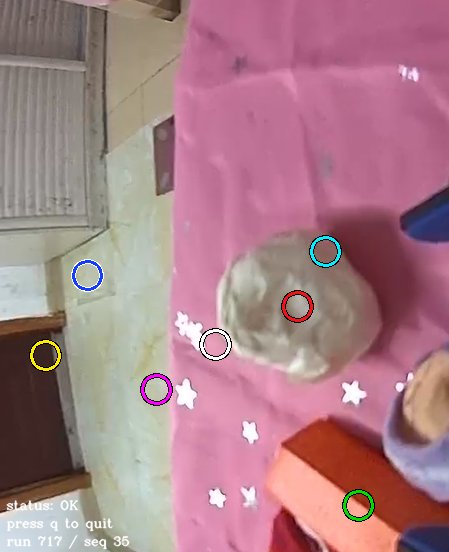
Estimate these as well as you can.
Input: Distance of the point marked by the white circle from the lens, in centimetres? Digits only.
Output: 25.0
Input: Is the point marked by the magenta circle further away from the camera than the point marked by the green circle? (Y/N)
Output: Y
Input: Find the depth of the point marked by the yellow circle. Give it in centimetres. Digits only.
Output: 237.7
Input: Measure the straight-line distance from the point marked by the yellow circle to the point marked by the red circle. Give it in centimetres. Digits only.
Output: 242.9
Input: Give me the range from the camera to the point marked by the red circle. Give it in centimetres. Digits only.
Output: 16.7
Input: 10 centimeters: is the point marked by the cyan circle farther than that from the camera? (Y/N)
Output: Y
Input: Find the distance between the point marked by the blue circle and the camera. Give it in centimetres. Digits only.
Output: 217.2
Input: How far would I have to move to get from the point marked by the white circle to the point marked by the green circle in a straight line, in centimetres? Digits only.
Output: 11.9
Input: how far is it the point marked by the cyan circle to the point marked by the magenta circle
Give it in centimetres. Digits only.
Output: 166.3
